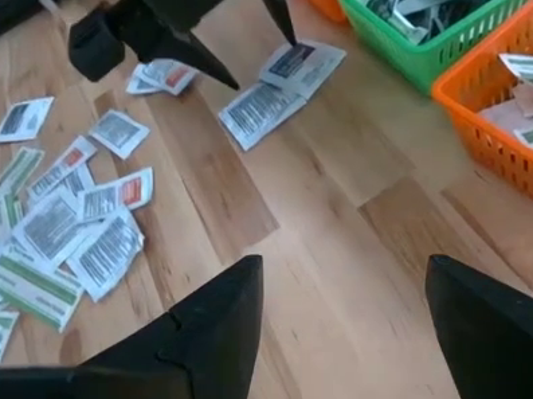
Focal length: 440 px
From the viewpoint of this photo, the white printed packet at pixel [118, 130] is 359 millimetres away.
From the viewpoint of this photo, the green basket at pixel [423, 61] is 237 millimetres away.
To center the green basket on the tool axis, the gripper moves 52 millimetres right and 41 millimetres up.
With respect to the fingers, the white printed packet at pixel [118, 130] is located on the left.
